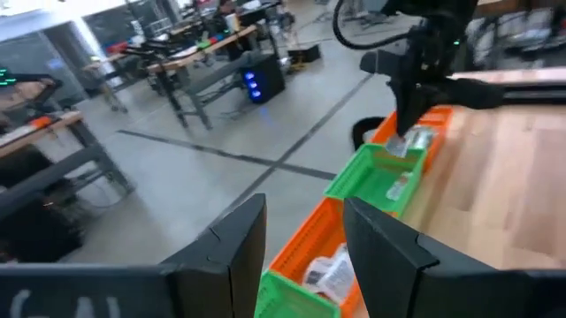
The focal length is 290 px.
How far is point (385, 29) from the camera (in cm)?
444.9
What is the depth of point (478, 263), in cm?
6.2
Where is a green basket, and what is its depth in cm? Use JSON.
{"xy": [364, 180], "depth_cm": 52.6}
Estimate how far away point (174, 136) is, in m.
3.67
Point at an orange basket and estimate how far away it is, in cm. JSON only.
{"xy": [319, 237], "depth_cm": 43.3}
